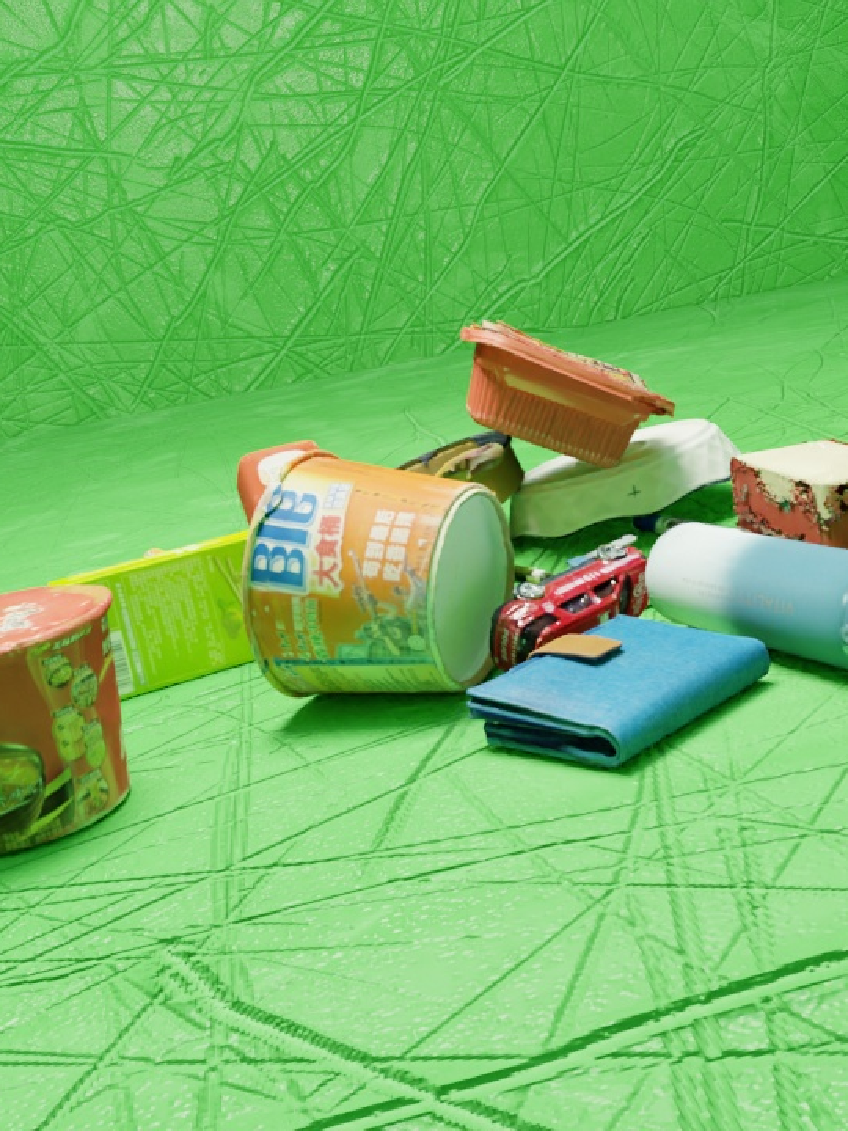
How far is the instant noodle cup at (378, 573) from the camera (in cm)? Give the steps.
Edges: (241, 573), (513, 573)
Real span ≈ 16.0 cm
Span in the image = 513 - 241 = 272 px
Focal length ≈ 1440 px
Depth = focal length * real span / span in the image = 1440 * 16.0 / 272 = 84.7 cm
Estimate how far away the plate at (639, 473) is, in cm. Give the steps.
Edges: (511, 518), (736, 447)
Real span ≈ 19.7 cm
Span in the image = sqrt((736 - 511)^2 + (518 - 447)^2) = 236 px
Depth = focal length * real span / span in the image = 1440 * 19.7 / 236 = 120.2 cm
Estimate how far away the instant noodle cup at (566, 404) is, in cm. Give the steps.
Edges: (459, 331), (673, 412)
Real span ≈ 17.7 cm
Span in the image = sqrt((673 - 459)^2 + (412 - 331)^2) = 229 px
Depth = focal length * real span / span in the image = 1440 * 17.7 / 229 = 111.3 cm
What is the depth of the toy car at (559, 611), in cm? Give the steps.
Edges: (491, 634), (645, 569)
Real span ≈ 10.0 cm
Span in the image = sqrt((645 - 491)^2 + (634 - 569)^2) = 167 px
Depth = focal length * real span / span in the image = 1440 * 10.0 / 167 = 86.2 cm
